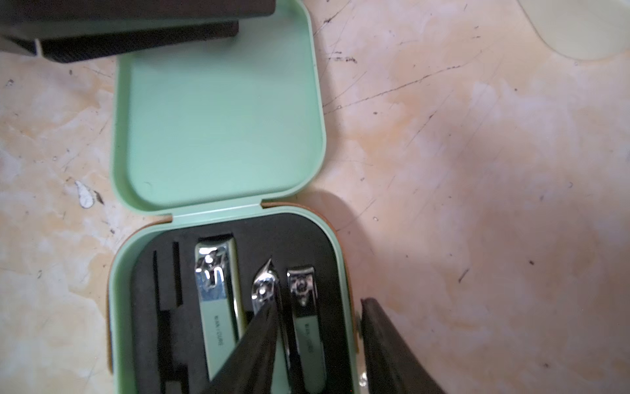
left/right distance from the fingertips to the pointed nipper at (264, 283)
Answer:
left 1.0 inches
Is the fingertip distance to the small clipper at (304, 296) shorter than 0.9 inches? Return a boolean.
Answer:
true
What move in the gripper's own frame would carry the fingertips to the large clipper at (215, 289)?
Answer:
left 1.9 inches, then up 0.2 inches, then forward 0.4 inches
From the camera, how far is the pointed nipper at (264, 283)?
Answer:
4.1 inches
